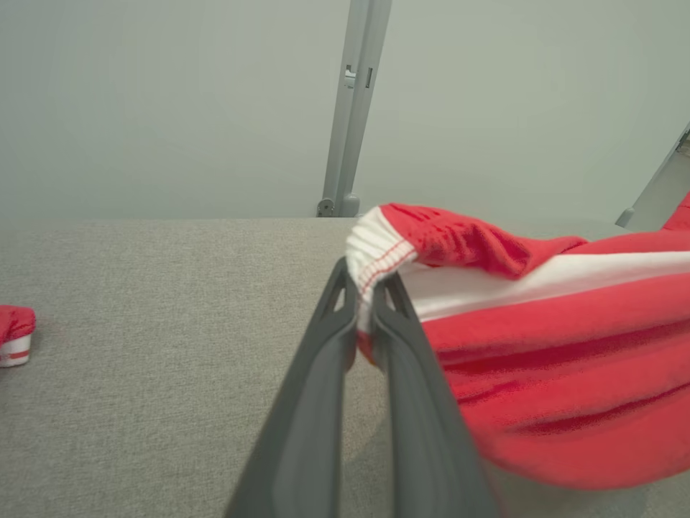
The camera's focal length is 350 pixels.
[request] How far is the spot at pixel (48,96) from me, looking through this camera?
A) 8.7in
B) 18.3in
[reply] B) 18.3in
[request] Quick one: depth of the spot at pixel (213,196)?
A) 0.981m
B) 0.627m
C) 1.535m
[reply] B) 0.627m
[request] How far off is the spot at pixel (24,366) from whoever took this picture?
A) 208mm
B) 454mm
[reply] A) 208mm
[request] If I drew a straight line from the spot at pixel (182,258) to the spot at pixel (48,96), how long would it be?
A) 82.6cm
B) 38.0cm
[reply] B) 38.0cm
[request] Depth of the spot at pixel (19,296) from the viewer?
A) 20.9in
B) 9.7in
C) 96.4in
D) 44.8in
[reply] B) 9.7in
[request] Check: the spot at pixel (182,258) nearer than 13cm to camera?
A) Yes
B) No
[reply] B) No
